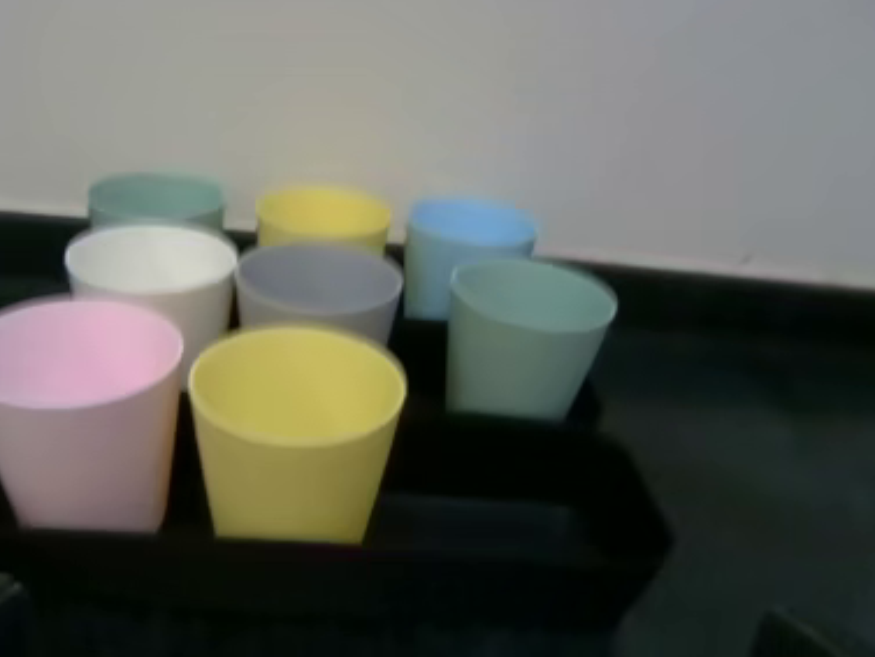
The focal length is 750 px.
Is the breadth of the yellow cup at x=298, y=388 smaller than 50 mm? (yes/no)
No
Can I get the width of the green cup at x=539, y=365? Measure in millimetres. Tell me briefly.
70 mm
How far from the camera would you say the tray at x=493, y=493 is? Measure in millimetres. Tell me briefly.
Roughly 363 mm from the viewpoint.
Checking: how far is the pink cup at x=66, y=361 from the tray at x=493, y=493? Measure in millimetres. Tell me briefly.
About 202 mm, straight-line.
